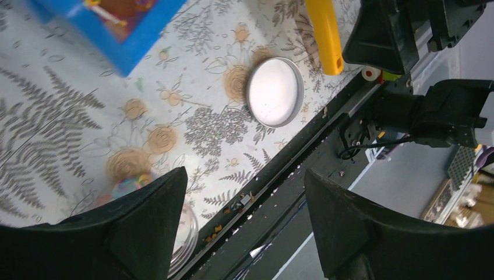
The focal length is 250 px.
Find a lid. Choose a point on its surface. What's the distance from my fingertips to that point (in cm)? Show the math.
Where the fingertips would meet: pixel (244, 174), depth: about 14.9 cm
Lid: pixel (275, 91), depth: about 31.3 cm
Forward = object depth - fingertip depth = 31.3 - 14.9 = 16.4 cm
Right of the fingertips: about 3.6 cm
Down from the fingertips: about -8.2 cm
Straight-line distance = sqrt(forward^2 + right^2 + down^2) = sqrt(16.4^2 + 3.6^2 + (-8.2)^2) = 18.7 cm
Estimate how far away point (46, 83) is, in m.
0.20
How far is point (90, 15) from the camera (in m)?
0.12
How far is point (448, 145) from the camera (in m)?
0.33
